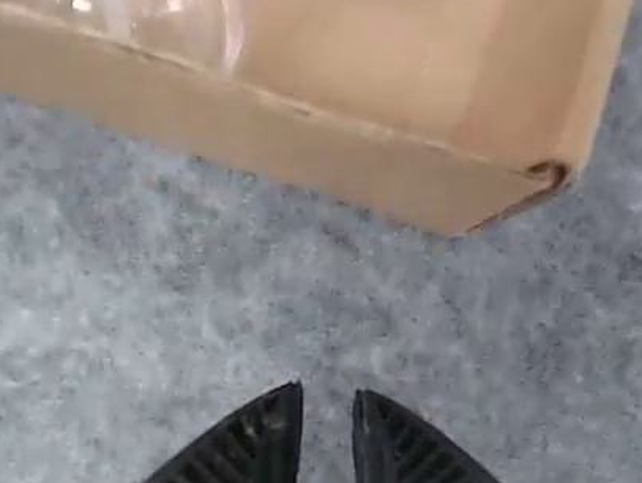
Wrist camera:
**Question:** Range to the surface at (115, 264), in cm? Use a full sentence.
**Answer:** Relative to the camera, the surface at (115, 264) sits at a depth of 14.1cm.

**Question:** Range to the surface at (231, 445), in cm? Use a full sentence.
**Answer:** Relative to the camera, the surface at (231, 445) sits at a depth of 11.2cm.

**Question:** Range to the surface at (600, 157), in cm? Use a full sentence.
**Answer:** Relative to the camera, the surface at (600, 157) sits at a depth of 15.4cm.

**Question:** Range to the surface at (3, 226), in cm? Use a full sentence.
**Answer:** Relative to the camera, the surface at (3, 226) sits at a depth of 14.0cm.

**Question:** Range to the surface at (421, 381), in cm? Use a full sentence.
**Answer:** Relative to the camera, the surface at (421, 381) sits at a depth of 14.1cm.

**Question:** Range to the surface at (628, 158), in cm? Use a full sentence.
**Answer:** Relative to the camera, the surface at (628, 158) sits at a depth of 15.4cm.

